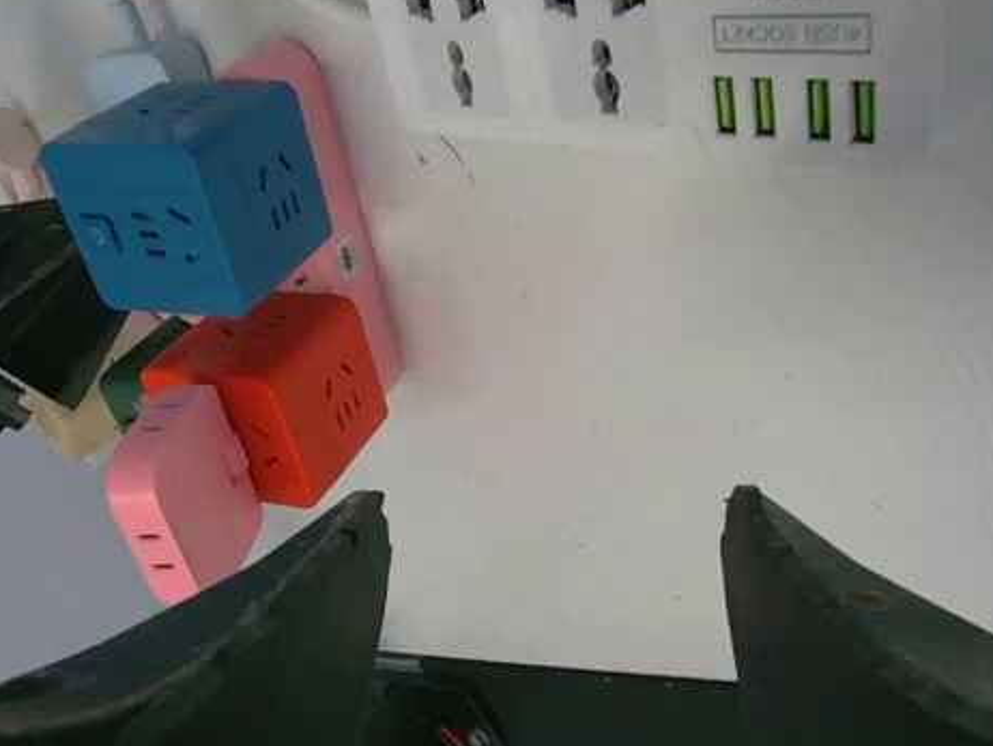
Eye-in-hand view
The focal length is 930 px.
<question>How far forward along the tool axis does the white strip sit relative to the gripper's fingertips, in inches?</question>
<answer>Around 4.2 inches</answer>
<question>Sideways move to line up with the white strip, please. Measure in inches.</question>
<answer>Right by 1.0 inches</answer>
